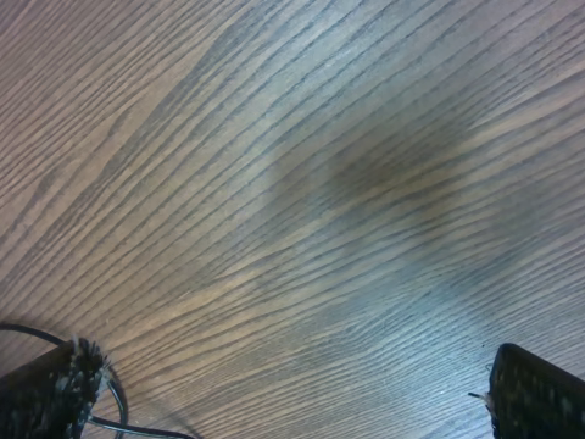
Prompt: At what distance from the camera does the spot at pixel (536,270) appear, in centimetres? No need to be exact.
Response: Approximately 23 centimetres.

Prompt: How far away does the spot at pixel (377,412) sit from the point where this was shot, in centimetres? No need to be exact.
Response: Around 27 centimetres.

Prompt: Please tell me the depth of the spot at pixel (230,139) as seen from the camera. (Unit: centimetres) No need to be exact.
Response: Looks like 24 centimetres.

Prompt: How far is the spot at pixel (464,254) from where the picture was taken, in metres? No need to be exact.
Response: 0.23 metres, roughly.

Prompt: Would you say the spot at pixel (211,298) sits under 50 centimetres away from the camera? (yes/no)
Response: yes

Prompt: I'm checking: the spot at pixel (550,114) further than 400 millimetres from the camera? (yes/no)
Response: no

